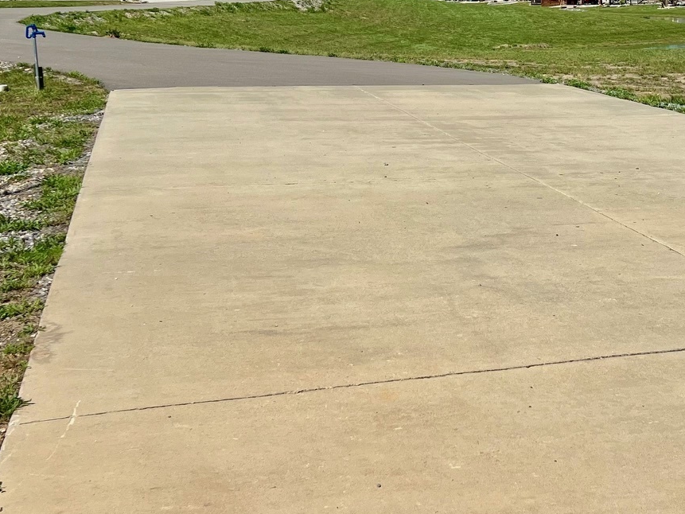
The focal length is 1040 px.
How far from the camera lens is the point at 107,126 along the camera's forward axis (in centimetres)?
1208

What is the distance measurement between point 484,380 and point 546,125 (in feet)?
26.6

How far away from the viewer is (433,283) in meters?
5.72

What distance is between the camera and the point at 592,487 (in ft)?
11.2

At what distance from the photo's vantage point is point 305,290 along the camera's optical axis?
5668 millimetres

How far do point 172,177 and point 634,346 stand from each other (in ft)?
16.8

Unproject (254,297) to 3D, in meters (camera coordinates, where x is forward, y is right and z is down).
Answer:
(5.58, -0.45, 0.21)

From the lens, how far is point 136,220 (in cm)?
733

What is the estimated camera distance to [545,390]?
4218 millimetres

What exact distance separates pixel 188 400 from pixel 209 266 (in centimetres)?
194

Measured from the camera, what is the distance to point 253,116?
41.9 feet

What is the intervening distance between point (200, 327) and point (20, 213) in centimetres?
341

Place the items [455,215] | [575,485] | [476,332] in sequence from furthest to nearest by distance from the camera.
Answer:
[455,215] → [476,332] → [575,485]

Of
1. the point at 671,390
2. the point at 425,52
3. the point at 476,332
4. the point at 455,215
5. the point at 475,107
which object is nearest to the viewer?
the point at 671,390

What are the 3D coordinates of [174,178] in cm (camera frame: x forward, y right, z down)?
(880, -136, -65)

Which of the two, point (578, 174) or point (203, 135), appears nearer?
point (578, 174)

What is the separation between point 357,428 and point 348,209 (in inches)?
148

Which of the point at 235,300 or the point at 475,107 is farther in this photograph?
the point at 475,107

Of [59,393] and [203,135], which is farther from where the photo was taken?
[203,135]

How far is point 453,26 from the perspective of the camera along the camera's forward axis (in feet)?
143

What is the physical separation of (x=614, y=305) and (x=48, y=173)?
6.05 meters

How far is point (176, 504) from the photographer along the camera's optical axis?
3.47 metres

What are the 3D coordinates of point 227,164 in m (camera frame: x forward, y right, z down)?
(9.44, -1.00, -0.83)
